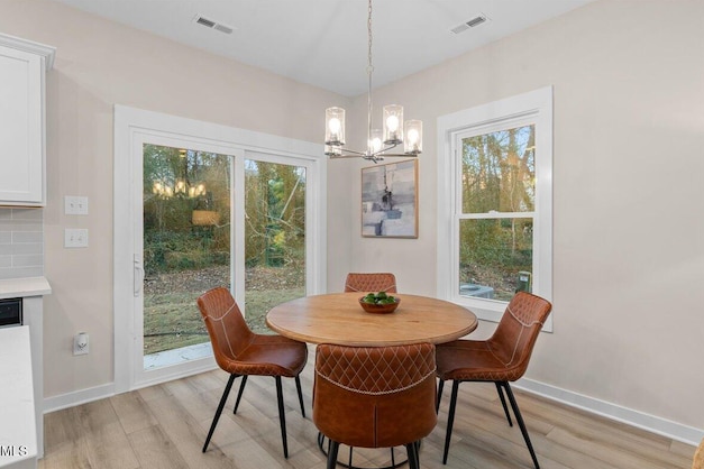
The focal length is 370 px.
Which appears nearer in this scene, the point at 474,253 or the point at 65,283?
the point at 65,283

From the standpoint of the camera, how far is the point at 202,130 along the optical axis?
10.7 ft

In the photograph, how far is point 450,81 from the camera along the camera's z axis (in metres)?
3.46

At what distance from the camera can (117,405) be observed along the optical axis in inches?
104

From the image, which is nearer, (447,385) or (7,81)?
(7,81)

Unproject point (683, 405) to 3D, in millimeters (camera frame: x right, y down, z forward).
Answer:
(1995, 1031, 2261)

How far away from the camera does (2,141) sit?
214cm

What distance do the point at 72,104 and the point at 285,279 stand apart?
236 centimetres

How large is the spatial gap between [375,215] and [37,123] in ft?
9.69

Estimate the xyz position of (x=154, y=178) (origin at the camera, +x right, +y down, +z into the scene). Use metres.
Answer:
(-1.64, -0.46, 3.07)

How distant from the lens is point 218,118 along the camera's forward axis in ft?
11.0

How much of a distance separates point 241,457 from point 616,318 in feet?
8.28

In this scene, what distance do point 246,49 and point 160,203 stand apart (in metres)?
1.54

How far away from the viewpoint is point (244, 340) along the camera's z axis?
2.43 meters

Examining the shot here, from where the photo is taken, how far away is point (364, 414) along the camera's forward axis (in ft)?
4.69

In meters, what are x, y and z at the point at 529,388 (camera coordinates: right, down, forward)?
(1.40, 1.21, 2.94)

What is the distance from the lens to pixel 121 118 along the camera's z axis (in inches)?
111

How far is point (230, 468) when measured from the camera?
6.45ft

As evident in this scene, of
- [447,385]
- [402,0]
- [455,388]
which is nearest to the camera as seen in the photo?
[455,388]

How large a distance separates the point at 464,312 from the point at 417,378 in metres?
0.93

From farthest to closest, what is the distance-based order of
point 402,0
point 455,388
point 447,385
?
1. point 447,385
2. point 402,0
3. point 455,388

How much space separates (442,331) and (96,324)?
2.53 metres

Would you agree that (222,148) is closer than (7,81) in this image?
No
